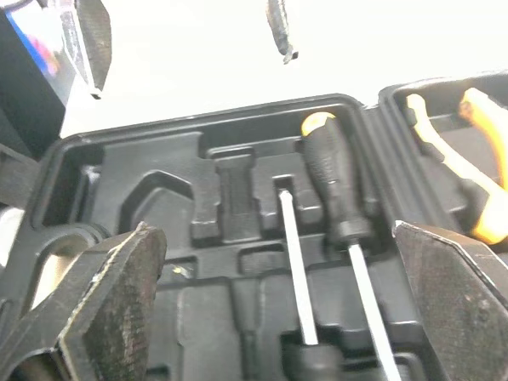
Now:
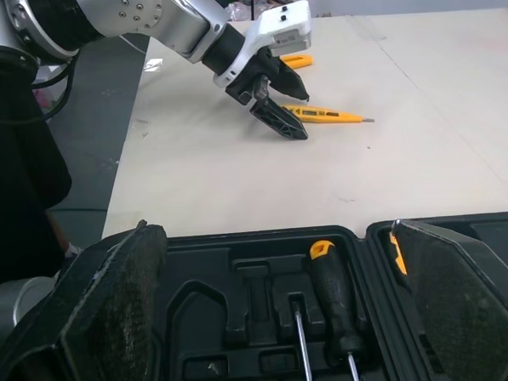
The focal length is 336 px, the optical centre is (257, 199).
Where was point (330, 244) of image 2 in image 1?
[329, 116]
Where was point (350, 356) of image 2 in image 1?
[354, 245]
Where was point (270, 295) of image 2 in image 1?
[251, 183]
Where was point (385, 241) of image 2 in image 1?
[403, 105]
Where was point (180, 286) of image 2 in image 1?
[139, 179]
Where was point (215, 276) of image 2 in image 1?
[182, 166]
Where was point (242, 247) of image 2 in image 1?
[216, 129]
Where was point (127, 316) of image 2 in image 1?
on the gripper
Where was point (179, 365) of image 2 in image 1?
hidden
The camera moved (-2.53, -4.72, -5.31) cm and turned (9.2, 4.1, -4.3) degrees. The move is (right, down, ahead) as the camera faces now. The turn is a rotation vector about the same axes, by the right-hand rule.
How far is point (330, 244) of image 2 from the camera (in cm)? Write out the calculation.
In image 1: (329, 116)
Lens distortion: small
Without the rotation = (329, 116) rotated by (-9.2, -4.1, 4.3) degrees = (307, 177)
Shift in y = 177 − 244 = -67 px
Pixels from centre = 177 − 199 = -22 px
Depth = (focal length × move down − pixels from centre × move ahead) ÷ shift = (336 × (-4.72) − (-22) × (-5.31)) ÷ (-67) = (-1585.92 − 116.82) ÷ (-67) = -1702.74 ÷ (-67) = 25.4 cm
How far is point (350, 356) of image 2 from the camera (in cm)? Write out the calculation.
In image 1: (354, 245)
Lens distortion: small
Without the rotation = (354, 245) rotated by (-9.2, -4.1, 4.3) degrees = (326, 307)
Shift in y = 307 − 356 = -49 px
Pixels from centre = 307 − 199 = 108 px
Depth = (focal length × move down − pixels from centre × move ahead) ÷ shift = (336 × (-4.72) − 108 × (-5.31)) ÷ (-49) = (-1585.92 − (-573.48)) ÷ (-49) = -1012.44 ÷ (-49) = 20.7 cm
